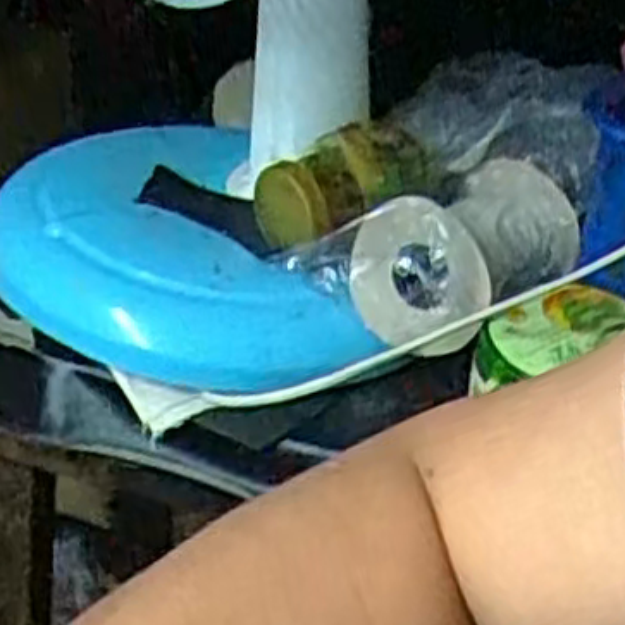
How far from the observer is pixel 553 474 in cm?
30.8

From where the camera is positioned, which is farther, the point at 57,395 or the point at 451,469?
the point at 57,395

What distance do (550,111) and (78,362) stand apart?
0.32 metres

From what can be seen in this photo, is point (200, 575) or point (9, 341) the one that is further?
point (9, 341)

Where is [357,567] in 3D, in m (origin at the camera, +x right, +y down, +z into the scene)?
(0.012, 0.071, 0.321)

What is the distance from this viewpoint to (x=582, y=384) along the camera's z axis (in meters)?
0.32

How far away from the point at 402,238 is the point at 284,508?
303 mm

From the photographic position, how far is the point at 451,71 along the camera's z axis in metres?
0.80

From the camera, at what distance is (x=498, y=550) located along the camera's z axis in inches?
12.70

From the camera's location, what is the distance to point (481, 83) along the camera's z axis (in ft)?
2.59

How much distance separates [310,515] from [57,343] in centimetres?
34.9

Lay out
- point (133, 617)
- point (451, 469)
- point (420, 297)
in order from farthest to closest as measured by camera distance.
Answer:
point (420, 297), point (451, 469), point (133, 617)

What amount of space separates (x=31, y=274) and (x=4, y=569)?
22.3 cm

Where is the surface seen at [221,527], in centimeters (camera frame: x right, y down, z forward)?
(-2.6, 6.2, 33.2)

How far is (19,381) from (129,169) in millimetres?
166

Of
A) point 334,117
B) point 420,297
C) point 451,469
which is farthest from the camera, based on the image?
point 334,117

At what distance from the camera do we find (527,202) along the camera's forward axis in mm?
665

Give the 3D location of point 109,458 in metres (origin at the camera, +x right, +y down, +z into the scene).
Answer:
(-0.116, 0.083, 0.658)

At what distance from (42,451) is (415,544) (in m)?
0.39

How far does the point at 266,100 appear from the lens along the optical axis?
2.357ft

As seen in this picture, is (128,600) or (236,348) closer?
(128,600)

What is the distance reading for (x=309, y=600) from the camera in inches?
12.28

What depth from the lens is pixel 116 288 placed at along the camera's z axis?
0.65m
